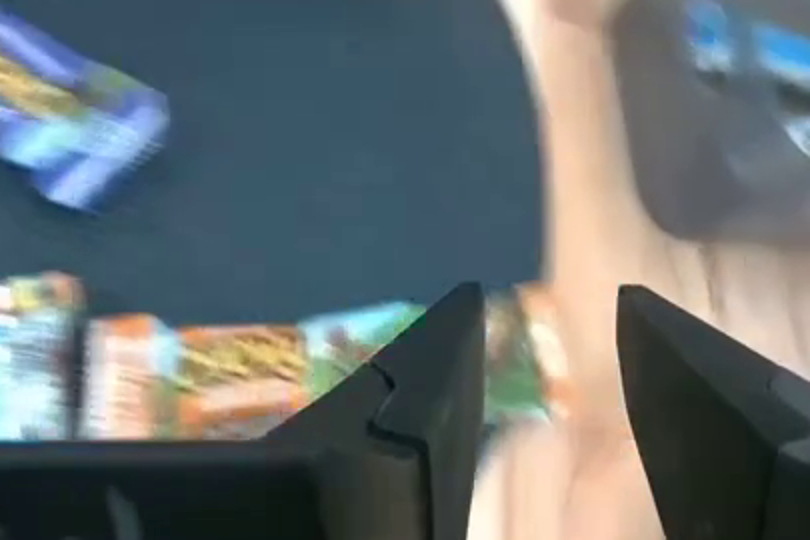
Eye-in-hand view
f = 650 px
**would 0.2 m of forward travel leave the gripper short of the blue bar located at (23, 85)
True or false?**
False.

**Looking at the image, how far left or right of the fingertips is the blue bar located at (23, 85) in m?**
Left 0.13 m.

